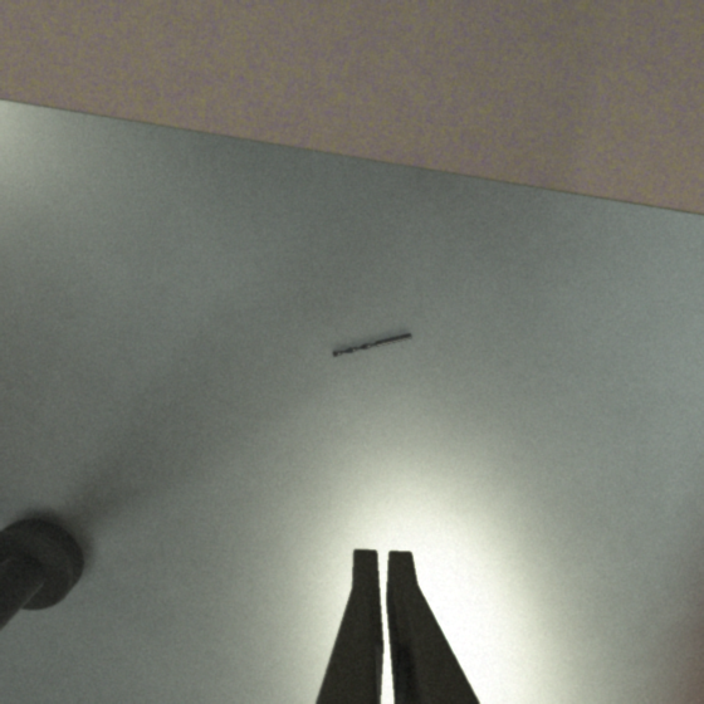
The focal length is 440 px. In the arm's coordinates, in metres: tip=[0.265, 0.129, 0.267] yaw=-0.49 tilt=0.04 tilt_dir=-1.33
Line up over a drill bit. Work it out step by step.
Drill bit: at (376, 343)
Where the gripper would land: (357, 354)
Offset right in the picture ≈ 0.017 m
Offset up in the picture ≈ 0.011 m
Picture right, in the arm's axes = (cos(yaw), sin(yaw)) = (cos(-0.49), sin(-0.49)) = (0.882, -0.471)
Picture up, in the arm's axes = (-sin(yaw), cos(yaw)) = (0.471, 0.882)
Move = offset right × picture right + offset up × picture up = 0.017 × (0.882, -0.471) + 0.011 × (0.471, 0.882) = (0.020, 0.002) m
Goal = tip + move = (0.265, 0.129) + (0.020, 0.002) = (0.285, 0.131) m
Length of the move = √(0.020² + 0.002²) = 0.02010 m
Lined up before the move (within 0.02 m)? 0.02010 ≥ 0.02, so no
